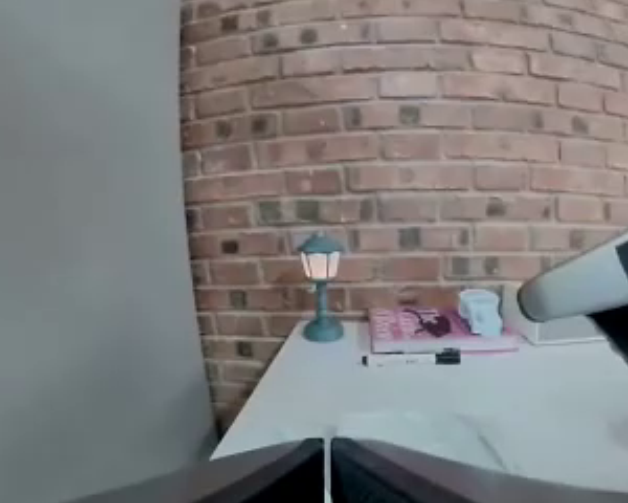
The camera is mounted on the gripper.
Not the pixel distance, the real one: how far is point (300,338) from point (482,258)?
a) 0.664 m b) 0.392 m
b
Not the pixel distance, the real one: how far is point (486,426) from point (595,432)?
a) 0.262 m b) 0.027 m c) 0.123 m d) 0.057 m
c
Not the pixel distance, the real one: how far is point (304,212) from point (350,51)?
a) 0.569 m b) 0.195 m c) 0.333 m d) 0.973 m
c
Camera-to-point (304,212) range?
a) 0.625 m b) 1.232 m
a
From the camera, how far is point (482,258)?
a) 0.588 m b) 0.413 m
a
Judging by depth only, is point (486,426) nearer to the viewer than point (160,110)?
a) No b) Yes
b
